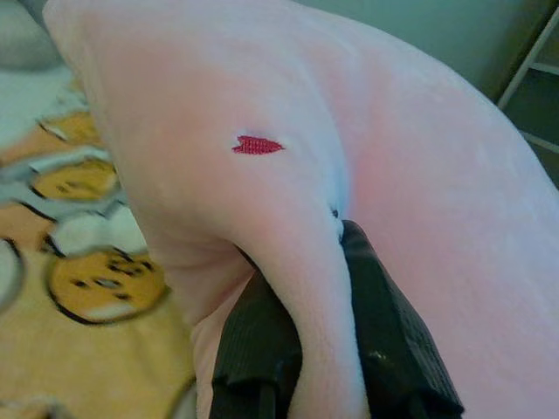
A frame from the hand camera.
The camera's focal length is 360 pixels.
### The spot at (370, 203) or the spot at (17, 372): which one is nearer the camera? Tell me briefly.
The spot at (370, 203).

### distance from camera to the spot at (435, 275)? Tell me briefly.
Approximately 11.2 cm.

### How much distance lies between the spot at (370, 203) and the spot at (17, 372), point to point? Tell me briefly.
31.4 cm

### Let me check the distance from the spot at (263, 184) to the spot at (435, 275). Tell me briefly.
Just about 7.4 cm.

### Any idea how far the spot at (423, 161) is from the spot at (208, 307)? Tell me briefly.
approx 9.5 cm

